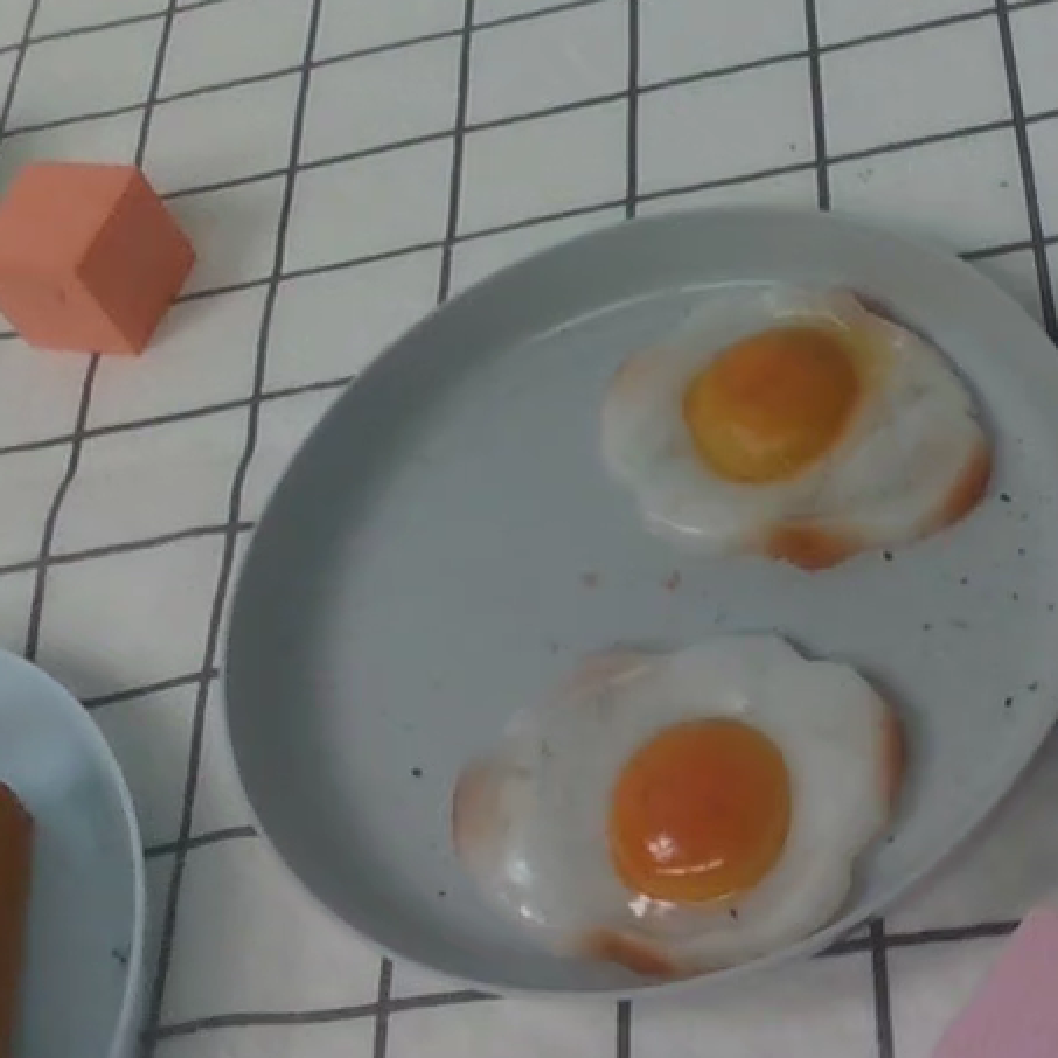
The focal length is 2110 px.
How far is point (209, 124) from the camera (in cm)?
59.2
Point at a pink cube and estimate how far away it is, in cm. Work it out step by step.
Location: (80, 260)
Edges: (29, 342), (135, 168)
Size in pixels = sqrt((135 - 29)^2 + (342 - 168)^2) = 204 px
Real size ≈ 5.4 cm
Depth = focal length * real size / size in pixels = 2110 * 5.4 / 204 = 55.9 cm
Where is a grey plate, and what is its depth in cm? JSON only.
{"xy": [454, 564], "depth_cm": 46.4}
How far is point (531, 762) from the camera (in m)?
0.419
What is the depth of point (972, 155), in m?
0.498
